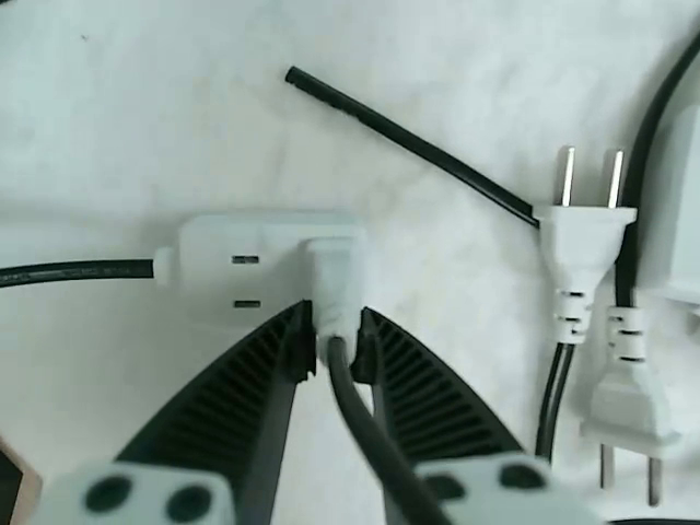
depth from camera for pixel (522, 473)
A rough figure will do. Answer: 8 centimeters.
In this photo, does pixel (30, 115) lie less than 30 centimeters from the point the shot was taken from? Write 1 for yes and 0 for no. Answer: 1
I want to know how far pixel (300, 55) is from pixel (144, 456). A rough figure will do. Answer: 11 centimeters.
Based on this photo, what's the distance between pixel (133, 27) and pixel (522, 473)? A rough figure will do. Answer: 14 centimeters.
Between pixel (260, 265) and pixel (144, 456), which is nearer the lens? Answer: Pixel (144, 456).
